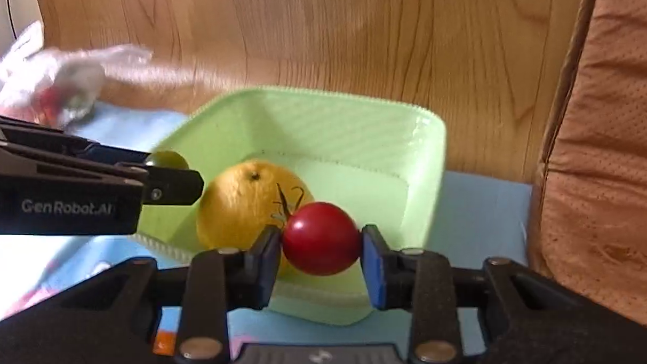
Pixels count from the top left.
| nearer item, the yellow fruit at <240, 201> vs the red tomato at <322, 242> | the red tomato |
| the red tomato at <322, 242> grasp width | 0.024 meters |
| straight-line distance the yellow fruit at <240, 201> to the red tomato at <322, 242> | 0.063 meters |
